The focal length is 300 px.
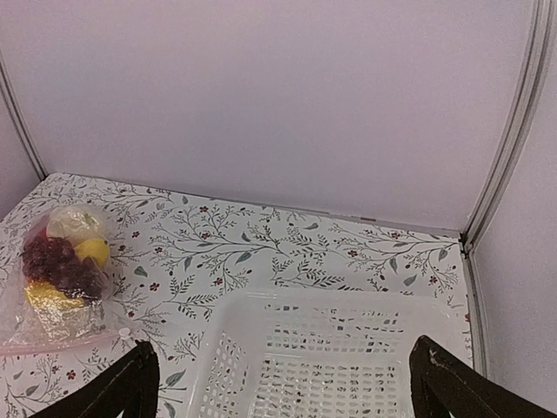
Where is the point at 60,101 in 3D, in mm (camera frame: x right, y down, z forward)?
(-544, -261, 564)

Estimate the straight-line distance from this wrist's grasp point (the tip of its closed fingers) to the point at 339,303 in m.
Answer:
0.22

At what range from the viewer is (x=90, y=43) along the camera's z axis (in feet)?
1.47

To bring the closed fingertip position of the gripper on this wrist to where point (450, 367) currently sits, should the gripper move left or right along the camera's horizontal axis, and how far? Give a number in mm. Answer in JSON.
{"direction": "right", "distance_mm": 48}

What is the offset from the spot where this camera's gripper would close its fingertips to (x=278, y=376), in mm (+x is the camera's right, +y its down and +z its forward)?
(-2, 156, 231)

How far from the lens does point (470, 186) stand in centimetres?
45.2

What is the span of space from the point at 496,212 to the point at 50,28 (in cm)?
97.5

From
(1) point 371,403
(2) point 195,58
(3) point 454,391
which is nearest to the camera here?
(3) point 454,391

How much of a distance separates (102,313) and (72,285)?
0.242ft

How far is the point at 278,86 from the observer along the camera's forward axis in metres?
0.44

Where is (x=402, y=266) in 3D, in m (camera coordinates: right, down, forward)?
(0.200, 0.096, 0.449)

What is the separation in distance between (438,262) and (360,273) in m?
0.14

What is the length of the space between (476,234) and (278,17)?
514mm

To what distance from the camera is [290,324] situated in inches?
12.61

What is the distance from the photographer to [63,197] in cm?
64.3

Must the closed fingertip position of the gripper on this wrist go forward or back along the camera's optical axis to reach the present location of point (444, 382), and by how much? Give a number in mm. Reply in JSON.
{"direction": "back", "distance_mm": 26}

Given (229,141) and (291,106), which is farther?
(229,141)

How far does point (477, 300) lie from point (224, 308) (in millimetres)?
406

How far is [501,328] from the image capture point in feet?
1.09

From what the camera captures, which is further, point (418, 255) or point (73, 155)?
point (73, 155)

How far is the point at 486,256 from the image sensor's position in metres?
0.44

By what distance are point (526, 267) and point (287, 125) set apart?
1.417ft

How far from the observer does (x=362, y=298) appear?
29.7 cm

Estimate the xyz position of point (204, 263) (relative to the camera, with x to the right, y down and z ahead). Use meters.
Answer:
(-0.125, 0.093, 0.474)

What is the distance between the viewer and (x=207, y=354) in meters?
0.25

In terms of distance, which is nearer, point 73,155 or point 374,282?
point 374,282

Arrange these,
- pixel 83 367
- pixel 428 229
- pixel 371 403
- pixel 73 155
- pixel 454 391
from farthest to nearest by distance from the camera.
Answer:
1. pixel 73 155
2. pixel 428 229
3. pixel 83 367
4. pixel 371 403
5. pixel 454 391
